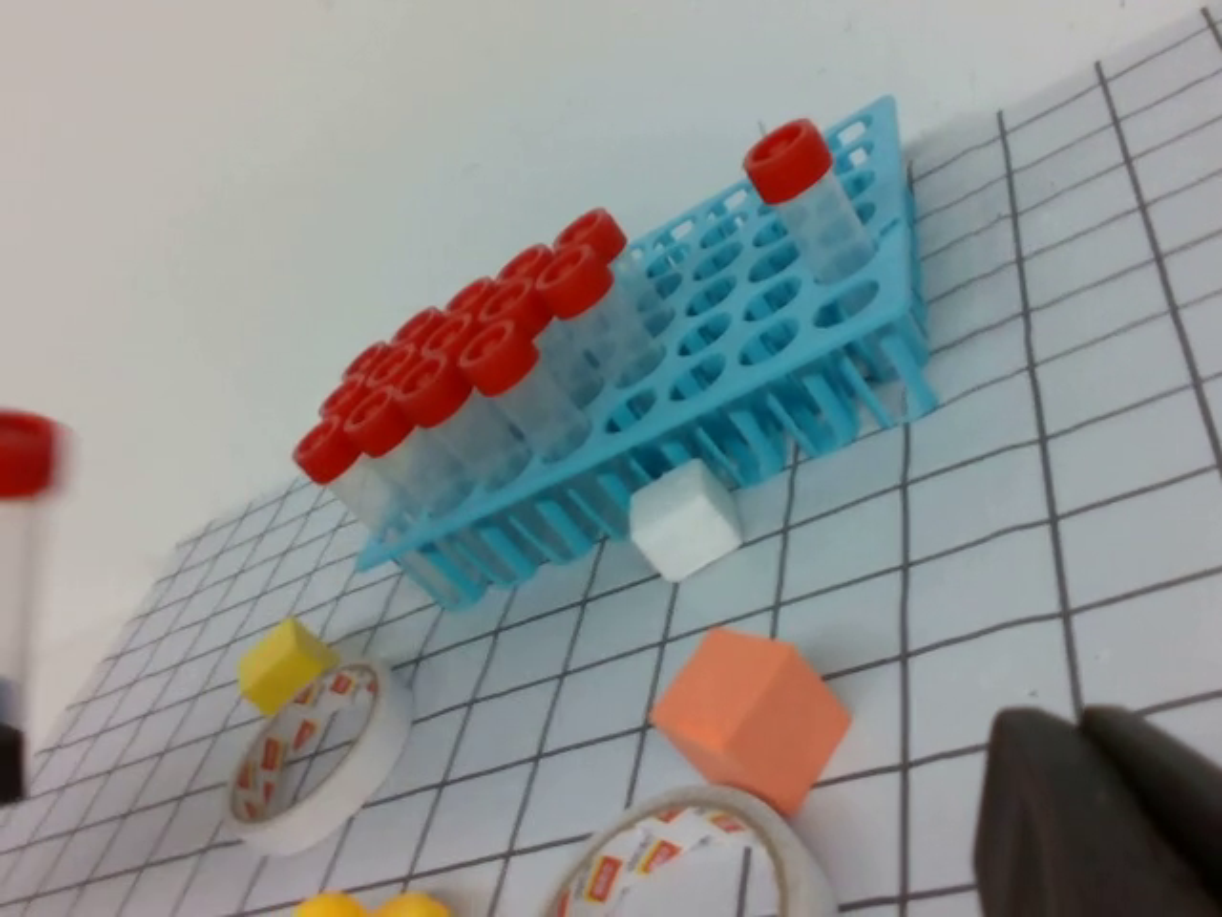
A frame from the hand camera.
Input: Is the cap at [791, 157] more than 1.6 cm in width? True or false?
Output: true
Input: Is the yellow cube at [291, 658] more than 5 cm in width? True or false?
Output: false
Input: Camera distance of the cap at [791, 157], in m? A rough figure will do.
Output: 0.40 m
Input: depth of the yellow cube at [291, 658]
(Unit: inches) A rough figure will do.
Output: 20 in
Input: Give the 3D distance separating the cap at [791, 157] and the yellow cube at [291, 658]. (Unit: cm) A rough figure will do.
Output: 30 cm
